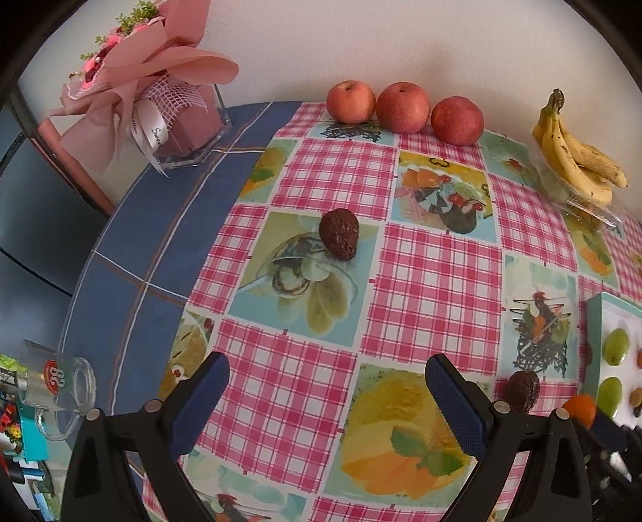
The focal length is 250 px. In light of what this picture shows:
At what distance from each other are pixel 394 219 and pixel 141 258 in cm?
29.7

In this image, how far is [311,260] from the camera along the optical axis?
0.702ft

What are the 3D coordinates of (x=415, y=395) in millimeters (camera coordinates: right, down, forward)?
(67, 83, 161)

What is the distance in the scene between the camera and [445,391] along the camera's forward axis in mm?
84

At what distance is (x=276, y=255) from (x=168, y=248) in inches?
5.57

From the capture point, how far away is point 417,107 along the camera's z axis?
0.234 meters

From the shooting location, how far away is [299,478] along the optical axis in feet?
0.470

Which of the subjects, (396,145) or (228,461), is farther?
(396,145)

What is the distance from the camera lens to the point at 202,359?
189mm

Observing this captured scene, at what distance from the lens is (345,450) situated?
0.150 meters

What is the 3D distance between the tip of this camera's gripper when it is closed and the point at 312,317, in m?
0.064

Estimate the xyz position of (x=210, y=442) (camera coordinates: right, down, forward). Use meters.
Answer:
(-0.096, 0.134, 0.159)

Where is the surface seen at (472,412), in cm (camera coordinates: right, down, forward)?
(5.0, 4.4, 6.3)

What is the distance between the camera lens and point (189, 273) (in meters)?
0.226

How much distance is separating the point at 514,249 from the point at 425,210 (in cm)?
10.1

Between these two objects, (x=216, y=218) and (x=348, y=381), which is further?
(x=216, y=218)

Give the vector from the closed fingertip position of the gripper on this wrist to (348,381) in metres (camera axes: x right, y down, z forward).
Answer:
(0.018, 0.038, 0.041)

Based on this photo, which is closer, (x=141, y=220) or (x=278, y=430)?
(x=278, y=430)

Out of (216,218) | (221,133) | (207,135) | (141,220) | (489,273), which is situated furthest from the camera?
(221,133)

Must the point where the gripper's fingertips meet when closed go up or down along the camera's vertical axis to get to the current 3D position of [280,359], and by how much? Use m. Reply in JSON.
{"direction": "down", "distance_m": 0.025}

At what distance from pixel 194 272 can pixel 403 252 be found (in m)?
0.203

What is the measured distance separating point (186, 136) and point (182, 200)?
100 millimetres

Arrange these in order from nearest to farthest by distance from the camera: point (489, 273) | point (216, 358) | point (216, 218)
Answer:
point (216, 358)
point (489, 273)
point (216, 218)

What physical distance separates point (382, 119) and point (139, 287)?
37.0 cm

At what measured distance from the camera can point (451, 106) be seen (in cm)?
22.0

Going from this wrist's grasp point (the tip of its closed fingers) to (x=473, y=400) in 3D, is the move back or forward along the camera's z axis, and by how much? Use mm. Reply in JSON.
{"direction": "back", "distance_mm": 63}

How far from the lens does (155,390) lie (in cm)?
18.1
